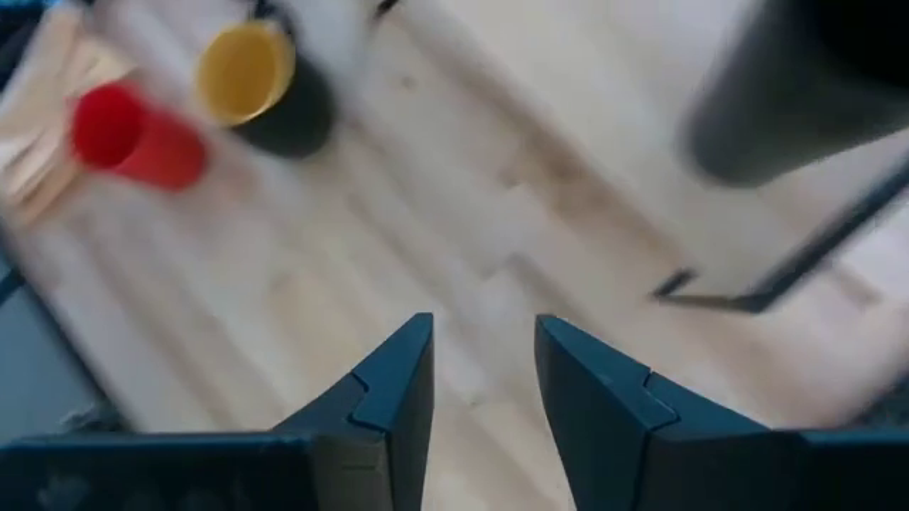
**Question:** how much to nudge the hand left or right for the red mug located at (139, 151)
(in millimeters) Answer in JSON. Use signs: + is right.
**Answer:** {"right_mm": -288}

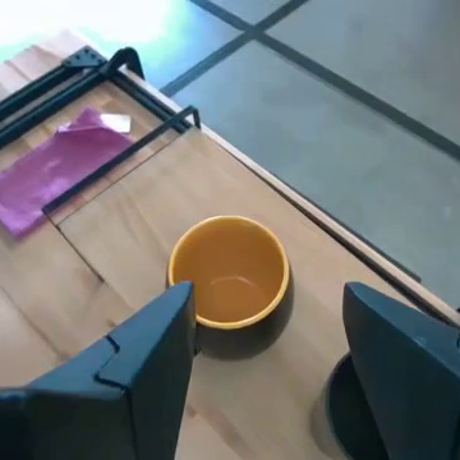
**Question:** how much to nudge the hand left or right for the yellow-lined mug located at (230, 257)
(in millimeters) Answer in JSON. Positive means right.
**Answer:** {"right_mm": -21}

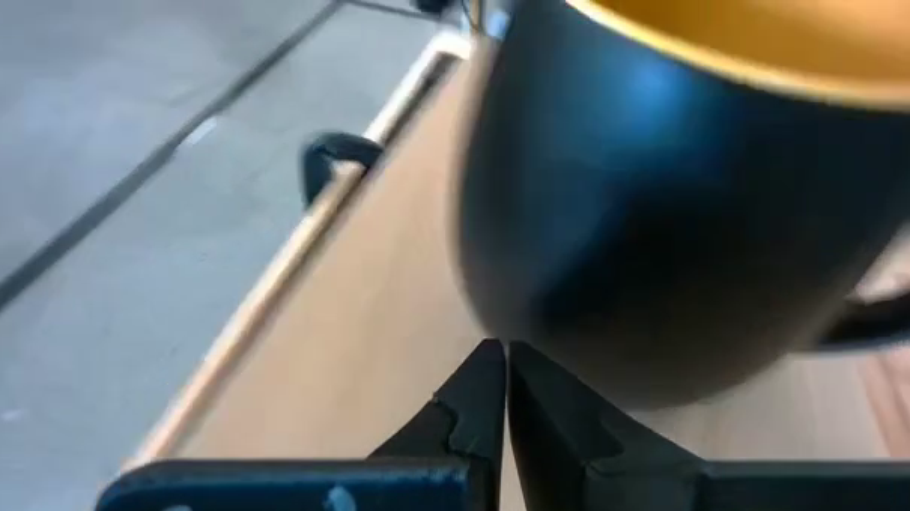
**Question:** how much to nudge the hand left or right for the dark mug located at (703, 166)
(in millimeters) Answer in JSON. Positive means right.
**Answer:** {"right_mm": 29}

